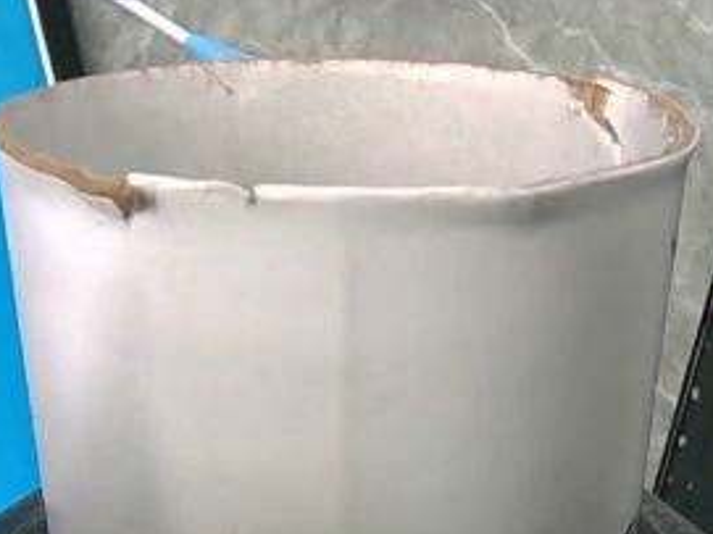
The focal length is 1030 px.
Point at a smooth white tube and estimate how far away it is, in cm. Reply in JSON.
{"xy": [340, 303], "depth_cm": 7.7}
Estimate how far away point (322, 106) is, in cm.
13.0
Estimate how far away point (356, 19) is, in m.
0.486
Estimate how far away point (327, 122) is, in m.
0.130
